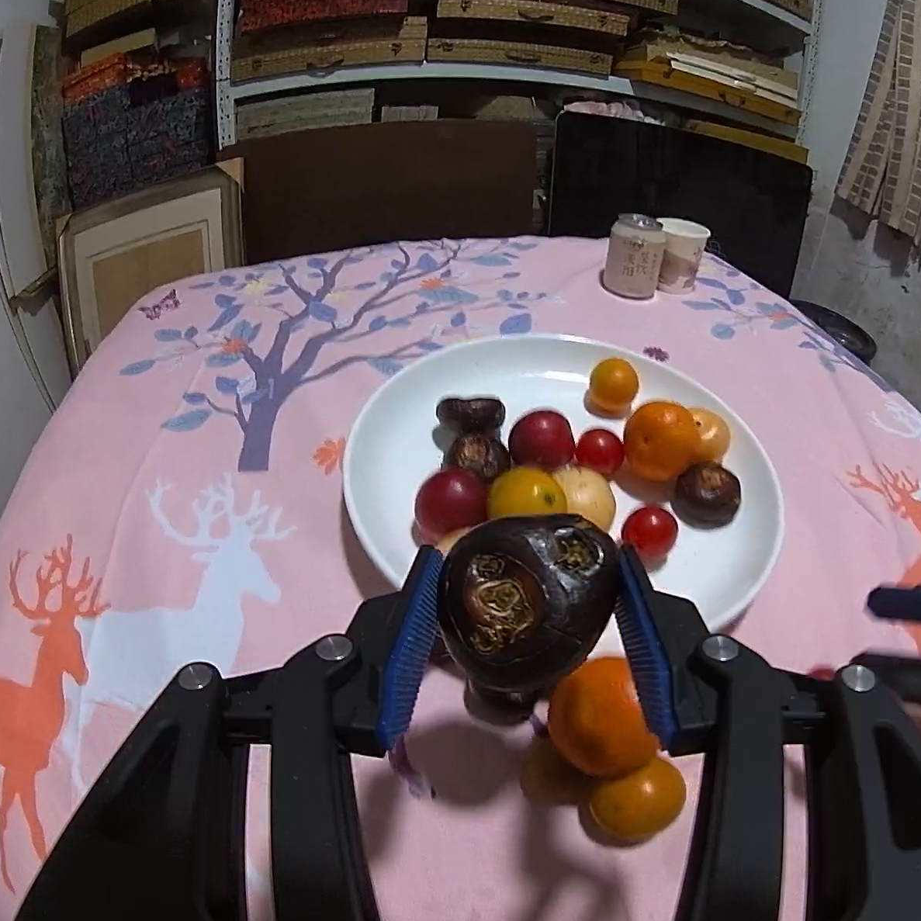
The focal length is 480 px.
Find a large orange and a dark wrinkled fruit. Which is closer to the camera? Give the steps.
Large orange: pixel (659, 435), depth ≈ 26.3 cm
Dark wrinkled fruit: pixel (530, 589), depth ≈ 10.3 cm
Comparison: 10.3 < 26.3
Closer: dark wrinkled fruit
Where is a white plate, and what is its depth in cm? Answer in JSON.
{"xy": [715, 568], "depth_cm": 24.2}
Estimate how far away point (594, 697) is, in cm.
14.0
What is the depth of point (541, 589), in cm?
10.2
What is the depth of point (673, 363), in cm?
42.8
